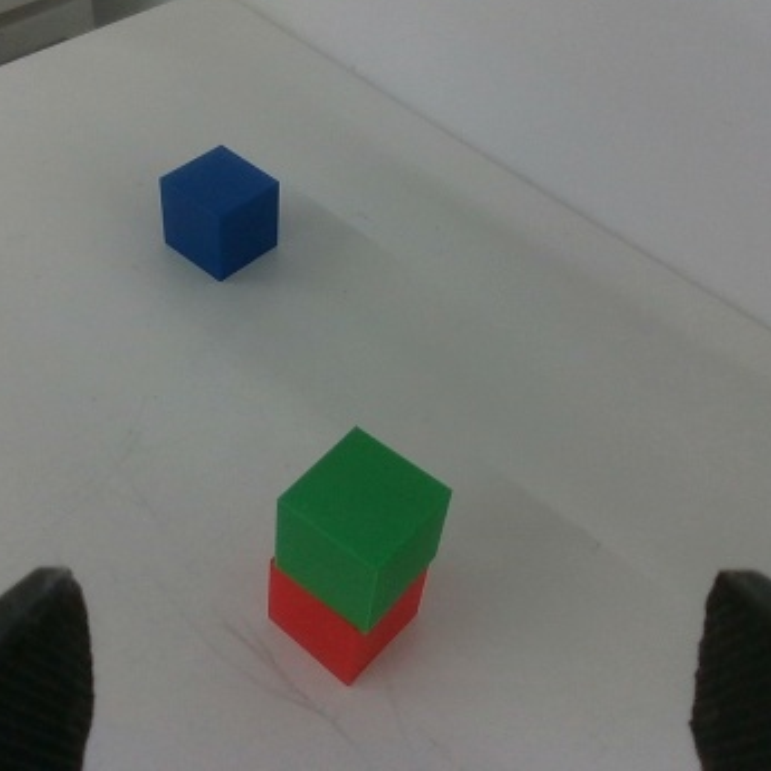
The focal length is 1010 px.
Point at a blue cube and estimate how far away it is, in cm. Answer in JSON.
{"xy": [217, 208], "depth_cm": 57.3}
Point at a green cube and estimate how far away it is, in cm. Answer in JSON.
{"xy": [363, 515], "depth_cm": 38.1}
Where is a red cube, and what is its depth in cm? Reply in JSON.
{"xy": [336, 624], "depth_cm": 41.7}
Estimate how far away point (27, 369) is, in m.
0.553
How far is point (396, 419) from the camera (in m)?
0.551
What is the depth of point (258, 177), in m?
0.596
